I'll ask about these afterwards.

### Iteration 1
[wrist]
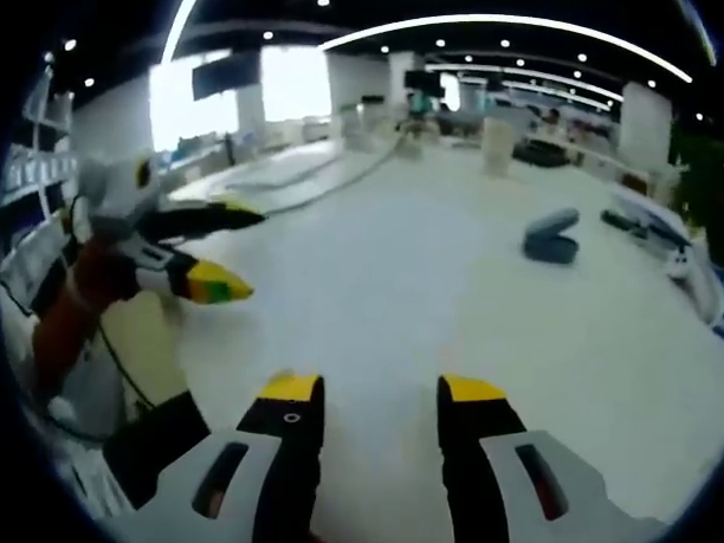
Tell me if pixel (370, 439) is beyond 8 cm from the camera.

Yes

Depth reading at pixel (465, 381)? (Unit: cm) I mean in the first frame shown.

9.3 cm

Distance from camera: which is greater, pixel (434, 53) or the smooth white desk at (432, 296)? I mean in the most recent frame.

Pixel (434, 53)


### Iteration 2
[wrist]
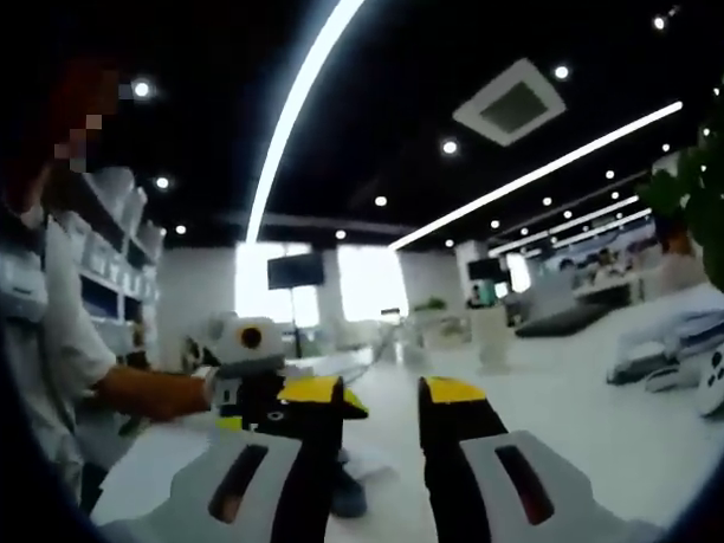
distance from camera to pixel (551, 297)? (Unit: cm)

115.1 cm

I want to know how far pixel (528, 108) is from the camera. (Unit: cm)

172.8 cm

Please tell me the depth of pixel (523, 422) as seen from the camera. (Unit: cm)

20.1 cm


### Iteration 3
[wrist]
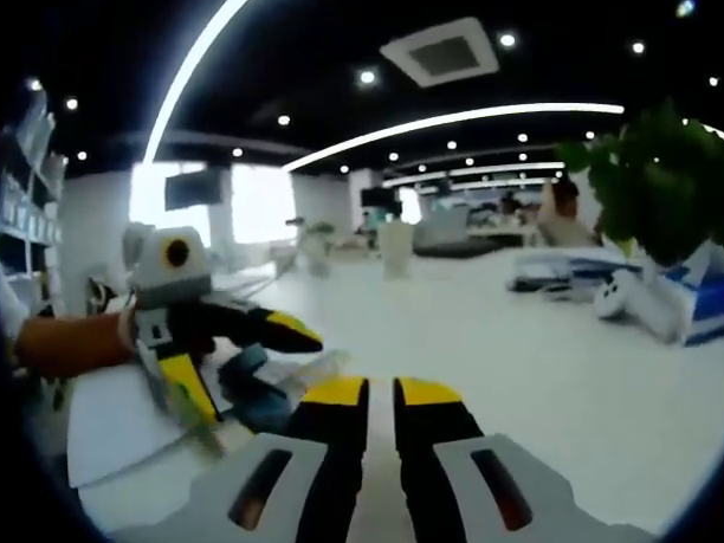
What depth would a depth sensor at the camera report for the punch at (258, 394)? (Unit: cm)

14.2 cm

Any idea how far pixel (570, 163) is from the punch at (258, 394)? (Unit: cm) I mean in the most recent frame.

45.0 cm

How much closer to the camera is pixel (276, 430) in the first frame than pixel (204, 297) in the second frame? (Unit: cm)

379.9 cm

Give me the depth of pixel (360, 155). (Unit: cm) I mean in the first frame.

66.6 cm

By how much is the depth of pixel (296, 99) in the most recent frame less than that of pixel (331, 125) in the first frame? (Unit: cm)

105.9 cm

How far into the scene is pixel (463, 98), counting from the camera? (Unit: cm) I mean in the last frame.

296.8 cm

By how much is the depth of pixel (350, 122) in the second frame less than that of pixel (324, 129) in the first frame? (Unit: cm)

157.6 cm

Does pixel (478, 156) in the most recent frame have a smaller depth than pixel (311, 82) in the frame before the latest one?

No

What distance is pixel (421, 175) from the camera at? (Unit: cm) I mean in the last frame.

514.8 cm

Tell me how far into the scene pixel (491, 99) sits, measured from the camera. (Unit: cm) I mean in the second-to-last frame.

173.6 cm

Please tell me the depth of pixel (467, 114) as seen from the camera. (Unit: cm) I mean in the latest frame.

331.7 cm

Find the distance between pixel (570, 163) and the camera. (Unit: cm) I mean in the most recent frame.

24.4 cm

